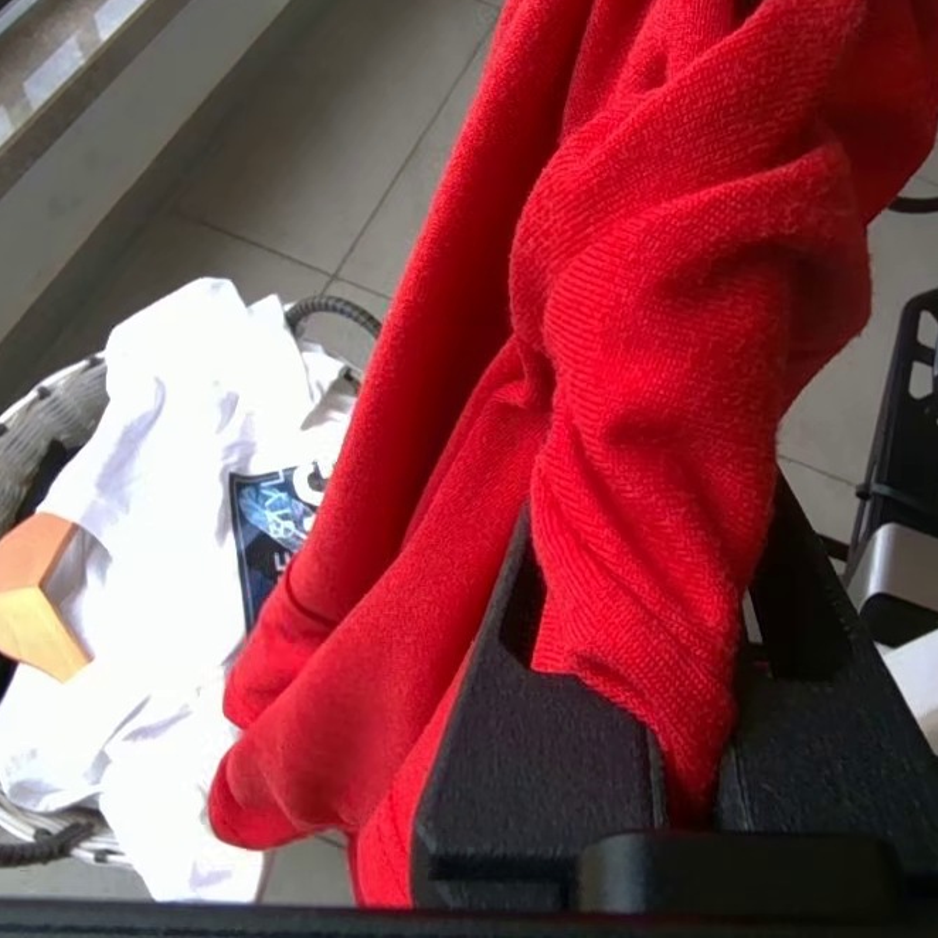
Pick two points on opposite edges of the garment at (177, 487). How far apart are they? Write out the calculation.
True span ≈ 39.6 cm
Edges: (111, 827), (218, 281)
Span in the image = √((218 - 111)² + (827 - 281)²) = 556 px
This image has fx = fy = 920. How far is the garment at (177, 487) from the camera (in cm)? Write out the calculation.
Depth = focal length · true span / span in the image = 920 · 39.6 / 556 = 65.5 cm
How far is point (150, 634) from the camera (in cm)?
61.5
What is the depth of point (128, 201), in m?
1.108
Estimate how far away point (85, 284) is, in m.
1.086
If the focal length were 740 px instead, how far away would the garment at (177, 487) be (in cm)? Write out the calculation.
Depth = focal length · true span / span in the image = 740 · 39.6 / 556 = 52.7 cm
